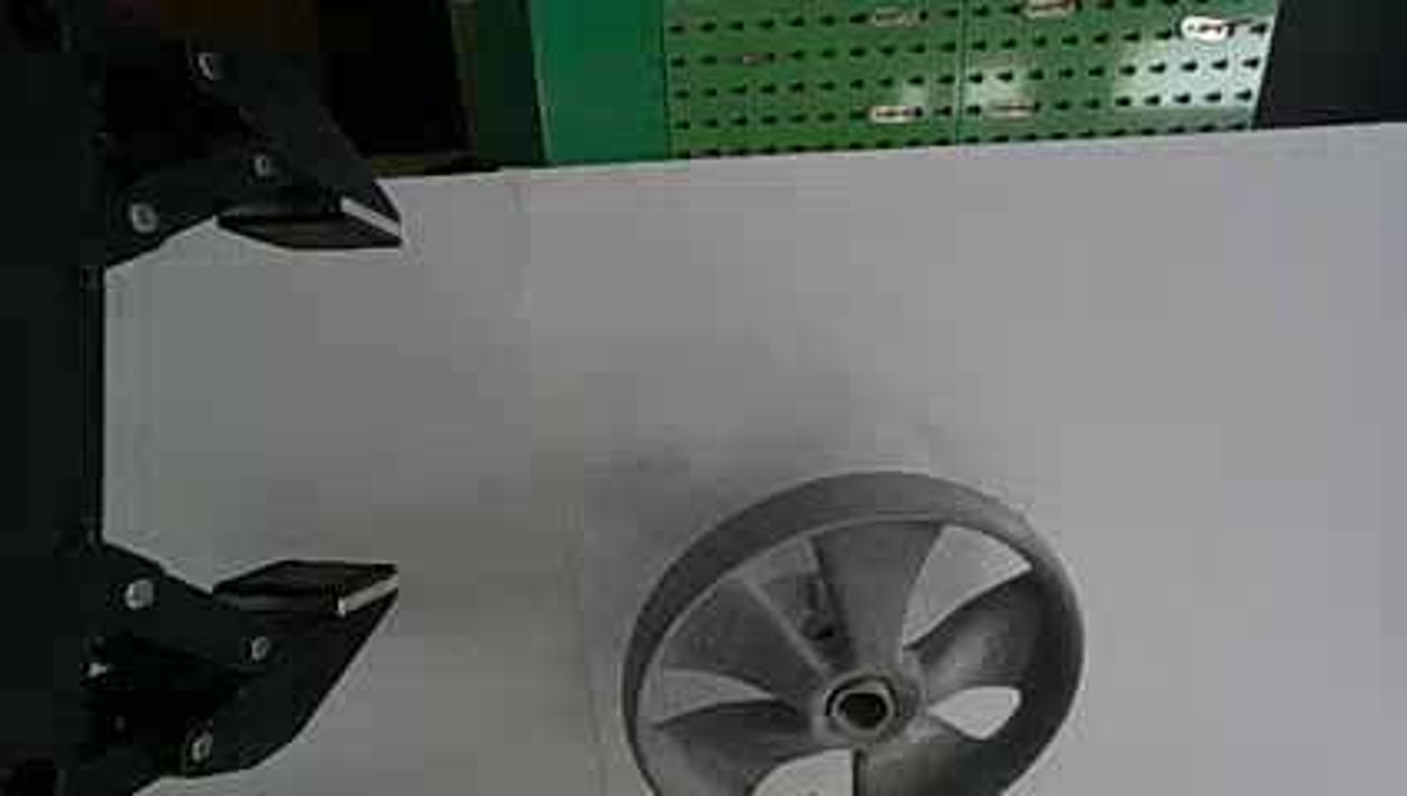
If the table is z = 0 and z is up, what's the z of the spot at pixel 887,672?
It's 4.5 inches up.
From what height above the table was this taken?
It's 17.3 inches up.
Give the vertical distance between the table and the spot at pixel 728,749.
It's 3.8 inches up.
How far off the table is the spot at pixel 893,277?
Its height is 0.0 inches.
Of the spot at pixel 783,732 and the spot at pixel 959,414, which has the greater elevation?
It's the spot at pixel 783,732.
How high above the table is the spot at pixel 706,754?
It's 4.0 inches up.
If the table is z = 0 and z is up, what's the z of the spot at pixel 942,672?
It's 3.6 inches up.
